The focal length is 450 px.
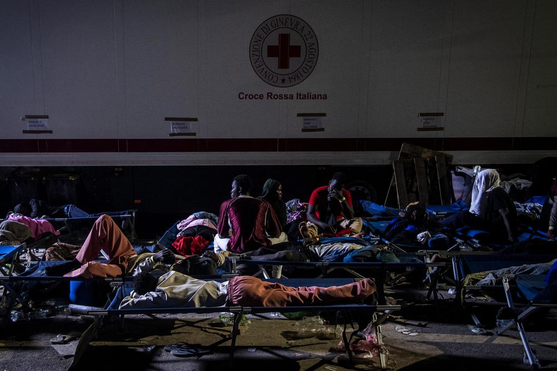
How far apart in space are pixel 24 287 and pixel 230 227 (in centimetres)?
208

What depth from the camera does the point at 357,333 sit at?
12.5 ft

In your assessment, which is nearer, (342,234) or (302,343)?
(302,343)

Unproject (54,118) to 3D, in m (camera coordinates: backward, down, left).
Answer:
(-6.70, -1.00, 3.35)

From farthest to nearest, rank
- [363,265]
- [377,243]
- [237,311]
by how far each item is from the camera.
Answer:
[377,243] > [363,265] > [237,311]

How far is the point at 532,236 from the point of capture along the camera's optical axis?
18.2 ft

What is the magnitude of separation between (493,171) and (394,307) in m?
2.99

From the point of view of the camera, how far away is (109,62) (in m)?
6.60

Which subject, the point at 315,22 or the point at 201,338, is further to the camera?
the point at 315,22

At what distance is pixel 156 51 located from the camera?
6.61m

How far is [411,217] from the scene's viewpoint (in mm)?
5586

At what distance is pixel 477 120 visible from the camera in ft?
23.2

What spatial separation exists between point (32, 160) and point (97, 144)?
3.39 ft

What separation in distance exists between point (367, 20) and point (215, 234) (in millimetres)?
3870

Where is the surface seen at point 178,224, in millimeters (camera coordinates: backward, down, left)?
(-6004, 519, 1339)

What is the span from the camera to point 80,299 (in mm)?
4176

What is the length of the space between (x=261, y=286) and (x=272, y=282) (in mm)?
366

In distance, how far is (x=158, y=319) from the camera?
4.20 meters

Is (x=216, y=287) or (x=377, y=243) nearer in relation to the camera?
(x=216, y=287)

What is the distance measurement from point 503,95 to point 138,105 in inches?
221

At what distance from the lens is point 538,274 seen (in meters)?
4.14

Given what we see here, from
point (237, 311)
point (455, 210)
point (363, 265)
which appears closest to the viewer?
point (237, 311)

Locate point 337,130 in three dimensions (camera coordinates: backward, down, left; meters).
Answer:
(-6.90, -0.85, -0.91)
